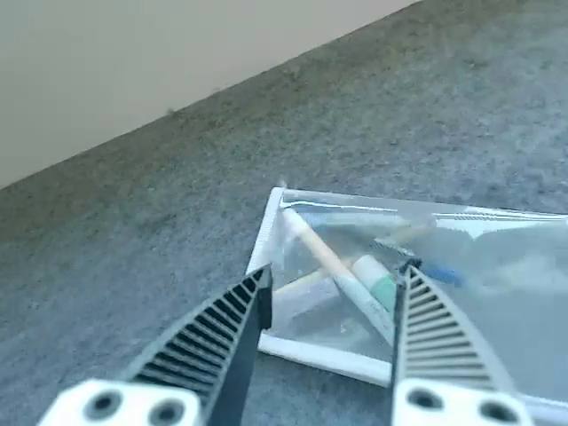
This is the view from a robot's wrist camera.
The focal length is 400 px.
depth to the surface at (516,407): 7.1 cm
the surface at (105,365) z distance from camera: 29.8 cm
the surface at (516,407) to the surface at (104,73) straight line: 49.1 cm
